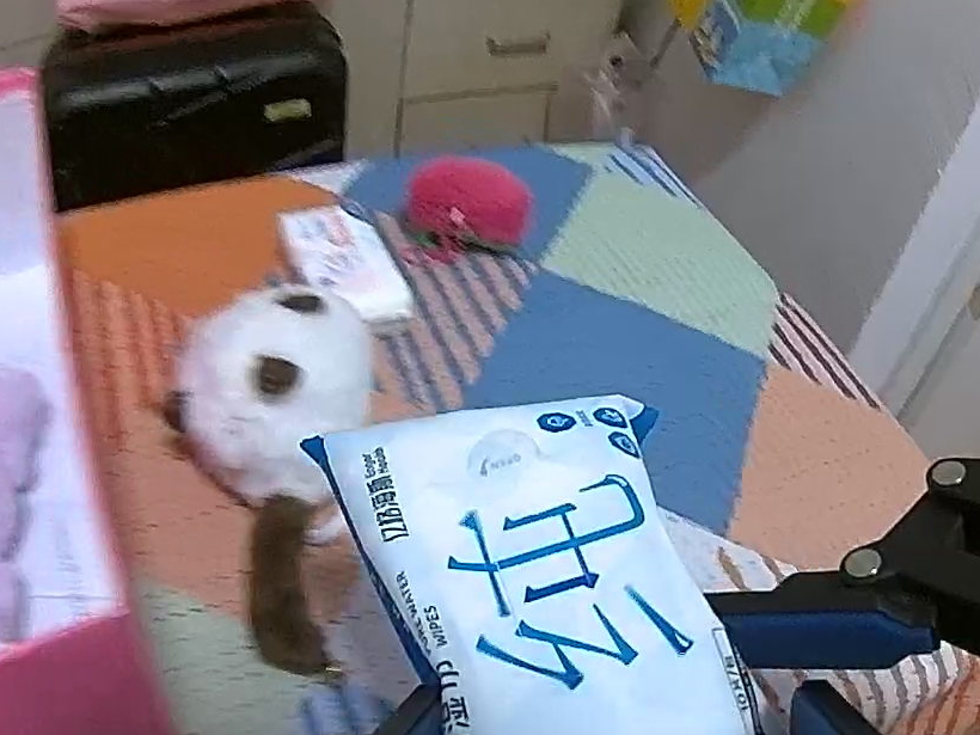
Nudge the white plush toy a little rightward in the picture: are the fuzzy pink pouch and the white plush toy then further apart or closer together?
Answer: closer together
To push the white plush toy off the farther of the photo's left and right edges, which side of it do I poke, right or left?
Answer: left
